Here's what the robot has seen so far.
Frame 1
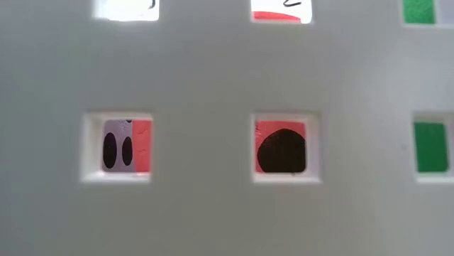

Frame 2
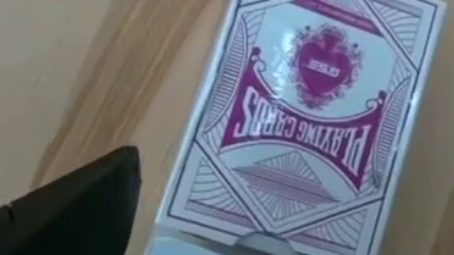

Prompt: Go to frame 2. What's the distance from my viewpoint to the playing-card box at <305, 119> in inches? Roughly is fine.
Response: 5 inches

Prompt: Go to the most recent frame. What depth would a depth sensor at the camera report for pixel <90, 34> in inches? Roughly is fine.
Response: 6 inches

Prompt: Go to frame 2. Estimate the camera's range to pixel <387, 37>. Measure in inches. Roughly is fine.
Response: 5 inches

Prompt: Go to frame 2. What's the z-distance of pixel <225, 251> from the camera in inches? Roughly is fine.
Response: 5 inches

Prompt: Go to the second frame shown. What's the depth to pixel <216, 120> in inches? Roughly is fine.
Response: 5 inches

